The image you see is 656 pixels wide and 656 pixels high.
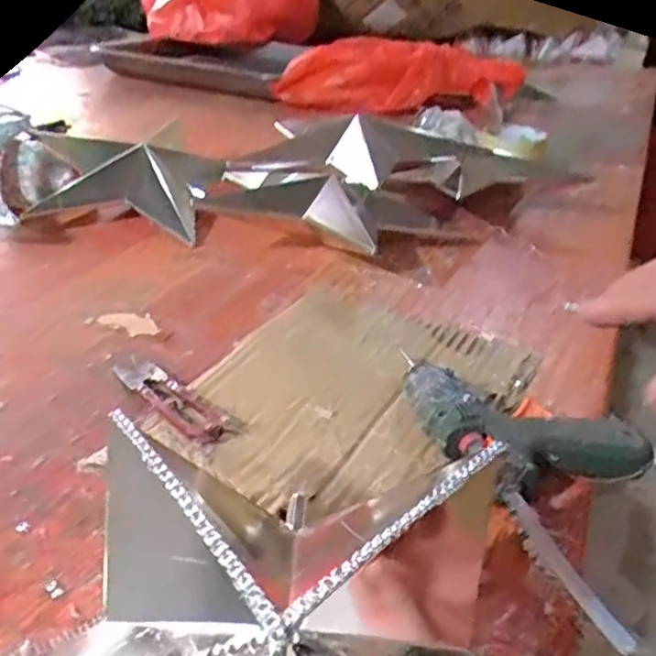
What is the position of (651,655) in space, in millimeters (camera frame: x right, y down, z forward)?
(327, 331, 695)

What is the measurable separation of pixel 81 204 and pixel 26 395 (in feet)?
0.977

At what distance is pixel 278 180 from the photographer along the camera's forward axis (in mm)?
657

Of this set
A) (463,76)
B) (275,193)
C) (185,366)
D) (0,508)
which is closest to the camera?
(0,508)

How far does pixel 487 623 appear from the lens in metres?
0.300

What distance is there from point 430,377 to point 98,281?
1.026ft

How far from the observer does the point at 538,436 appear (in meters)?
0.372

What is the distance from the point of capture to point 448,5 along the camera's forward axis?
1.437 m

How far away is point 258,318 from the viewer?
52.7cm

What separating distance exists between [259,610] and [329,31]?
149.4 cm

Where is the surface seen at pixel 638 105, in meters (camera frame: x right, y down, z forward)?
(0.426, -0.305, 0.946)

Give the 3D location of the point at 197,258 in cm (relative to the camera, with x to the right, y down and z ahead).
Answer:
(-11.6, -6.1, 60.9)

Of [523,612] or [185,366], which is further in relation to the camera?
[185,366]

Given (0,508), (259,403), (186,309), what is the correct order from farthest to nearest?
(186,309)
(259,403)
(0,508)

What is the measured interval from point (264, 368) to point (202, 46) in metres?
1.103

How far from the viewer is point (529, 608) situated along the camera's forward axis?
308 millimetres

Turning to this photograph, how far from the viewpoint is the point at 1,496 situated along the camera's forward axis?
0.361 metres

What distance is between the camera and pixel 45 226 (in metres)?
0.657

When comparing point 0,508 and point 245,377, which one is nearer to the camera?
point 0,508

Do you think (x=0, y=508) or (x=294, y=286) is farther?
(x=294, y=286)

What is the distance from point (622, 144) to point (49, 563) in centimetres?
75.6

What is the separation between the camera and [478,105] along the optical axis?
41.37 inches

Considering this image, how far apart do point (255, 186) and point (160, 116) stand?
62.3cm
